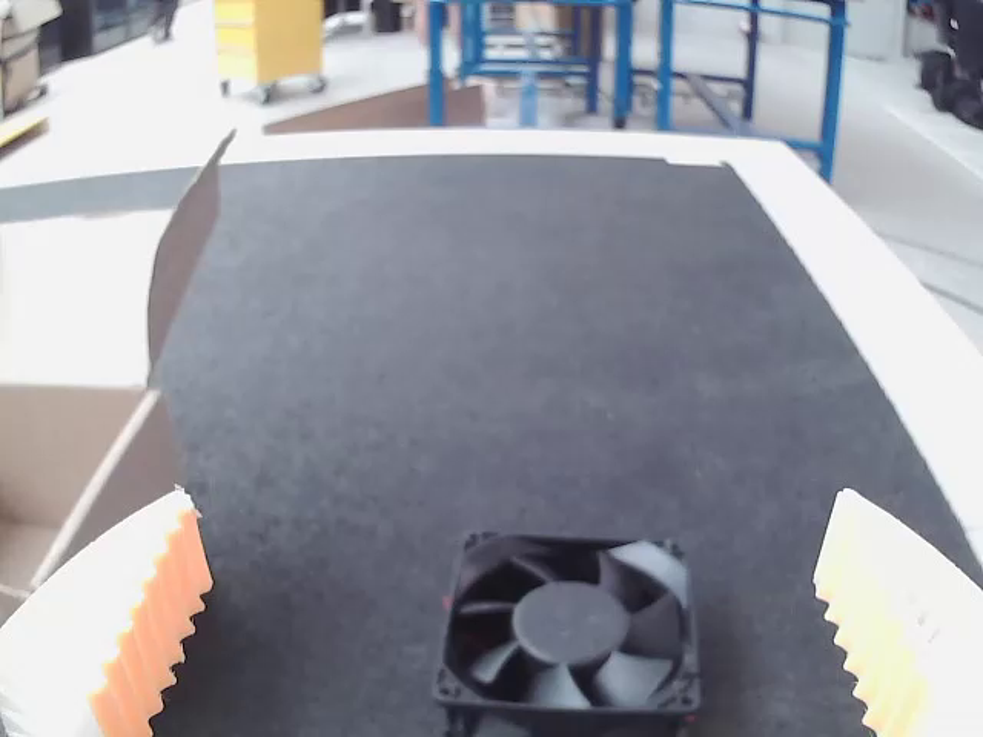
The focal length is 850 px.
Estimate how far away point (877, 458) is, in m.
0.444
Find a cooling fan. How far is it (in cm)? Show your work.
Position in the image: (572, 633)
Opposite edges: (444, 634), (695, 634)
Apparent size = 695 − 444 = 251 px
Real size ≈ 9.3 cm
Depth = focal length × real size ÷ apparent size = 850 × 9.3 ÷ 251 = 31.5 cm
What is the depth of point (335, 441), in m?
0.462
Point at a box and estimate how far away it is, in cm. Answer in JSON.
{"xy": [94, 287], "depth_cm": 37.2}
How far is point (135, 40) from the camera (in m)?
7.152
